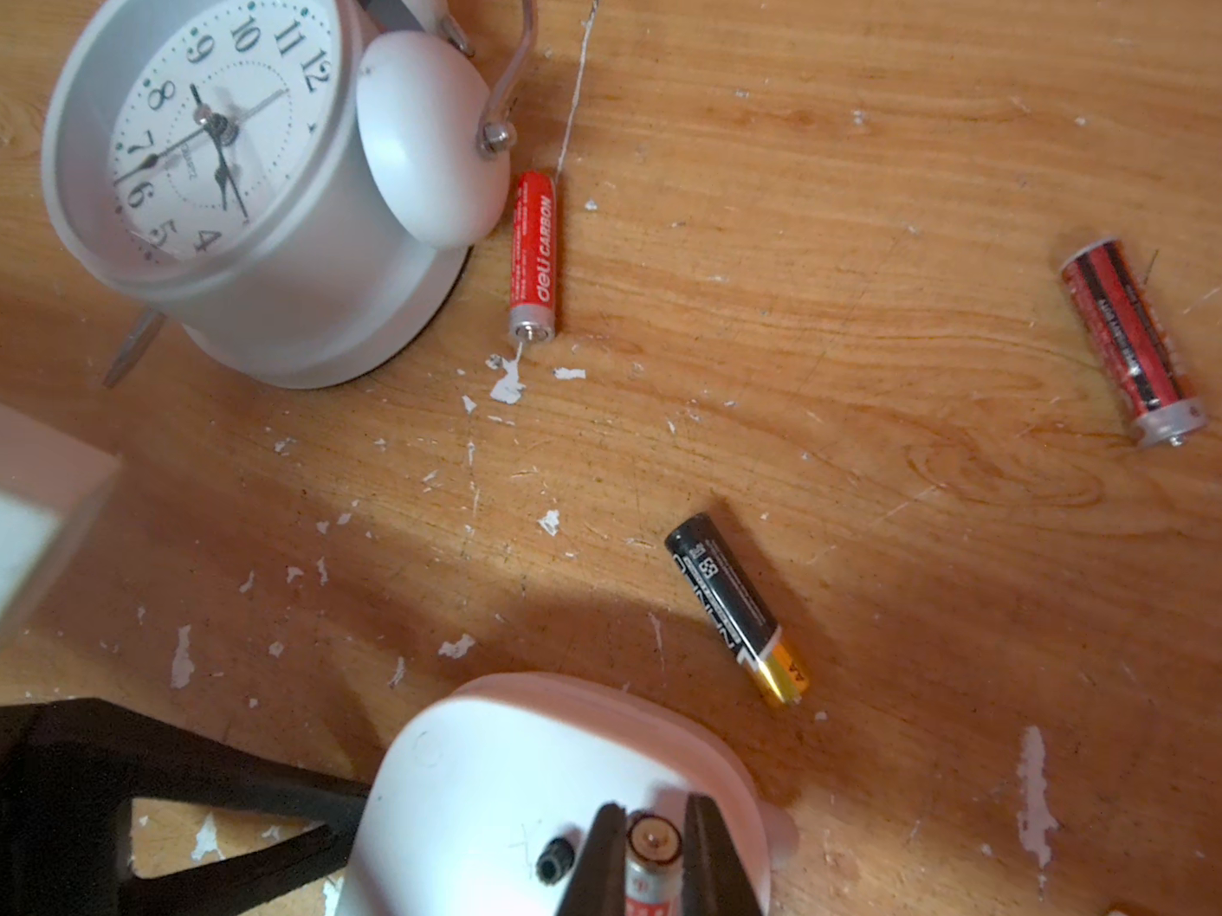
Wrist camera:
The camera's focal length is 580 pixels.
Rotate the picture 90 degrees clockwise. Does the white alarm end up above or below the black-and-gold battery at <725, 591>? above
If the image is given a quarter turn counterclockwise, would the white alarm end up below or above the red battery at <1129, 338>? below
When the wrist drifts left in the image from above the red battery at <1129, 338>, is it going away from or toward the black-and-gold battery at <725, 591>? toward
